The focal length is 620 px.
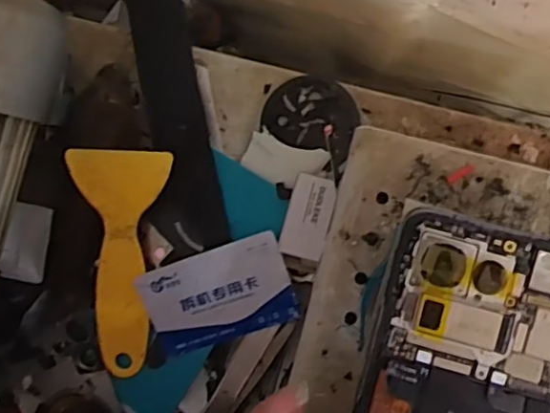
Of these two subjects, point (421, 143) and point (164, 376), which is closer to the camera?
point (421, 143)

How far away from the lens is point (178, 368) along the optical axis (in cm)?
36.7

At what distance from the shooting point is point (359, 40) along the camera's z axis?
0.461m

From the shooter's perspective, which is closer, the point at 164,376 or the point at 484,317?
the point at 484,317

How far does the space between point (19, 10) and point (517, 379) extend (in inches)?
10.40

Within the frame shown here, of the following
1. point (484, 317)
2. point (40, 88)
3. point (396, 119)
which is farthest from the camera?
point (396, 119)

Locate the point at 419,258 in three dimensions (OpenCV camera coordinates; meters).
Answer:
(0.053, 0.019, 0.224)

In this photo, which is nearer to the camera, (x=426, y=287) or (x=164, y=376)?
(x=426, y=287)

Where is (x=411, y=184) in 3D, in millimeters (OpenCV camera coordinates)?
(64, -10, 285)

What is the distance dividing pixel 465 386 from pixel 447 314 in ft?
0.093

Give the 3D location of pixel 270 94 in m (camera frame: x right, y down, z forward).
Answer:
(-0.002, -0.067, 0.371)

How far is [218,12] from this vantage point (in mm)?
474

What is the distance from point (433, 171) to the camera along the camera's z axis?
283mm

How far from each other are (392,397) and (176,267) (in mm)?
169

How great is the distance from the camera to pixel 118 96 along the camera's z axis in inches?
14.37

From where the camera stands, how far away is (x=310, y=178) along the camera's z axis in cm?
34.8

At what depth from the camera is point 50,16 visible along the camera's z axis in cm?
31.4

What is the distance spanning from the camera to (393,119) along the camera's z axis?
1.195ft

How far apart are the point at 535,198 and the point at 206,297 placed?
18.8cm

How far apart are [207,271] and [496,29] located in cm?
22.6

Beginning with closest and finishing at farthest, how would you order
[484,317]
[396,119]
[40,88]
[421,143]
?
[484,317] → [421,143] → [40,88] → [396,119]

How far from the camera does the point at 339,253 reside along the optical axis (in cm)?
29.1
